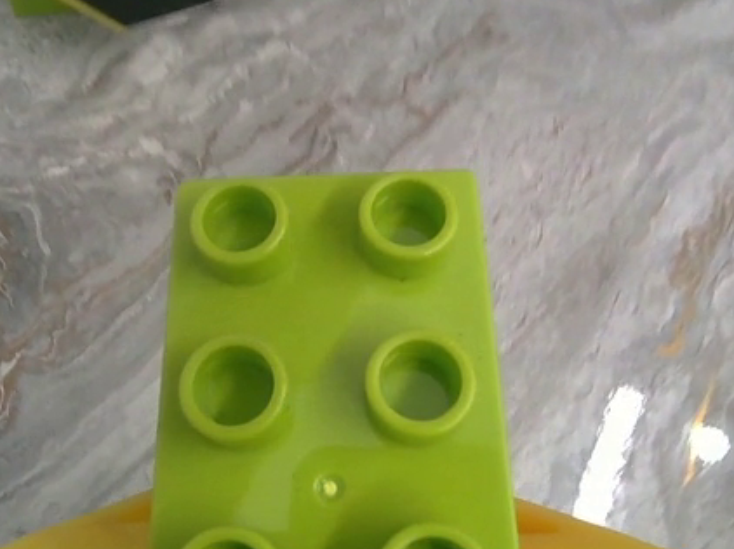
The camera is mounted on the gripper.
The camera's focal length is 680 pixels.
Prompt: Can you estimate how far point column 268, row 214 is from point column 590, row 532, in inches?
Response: They're about 1.9 in apart.

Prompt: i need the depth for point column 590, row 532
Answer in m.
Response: Close to 0.075 m.

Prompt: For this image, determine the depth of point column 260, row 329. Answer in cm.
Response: Roughly 6.3 cm from the viewpoint.

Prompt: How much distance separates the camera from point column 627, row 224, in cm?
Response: About 25.0 cm.

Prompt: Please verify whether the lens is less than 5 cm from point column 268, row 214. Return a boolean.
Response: False

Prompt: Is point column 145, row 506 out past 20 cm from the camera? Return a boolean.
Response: False

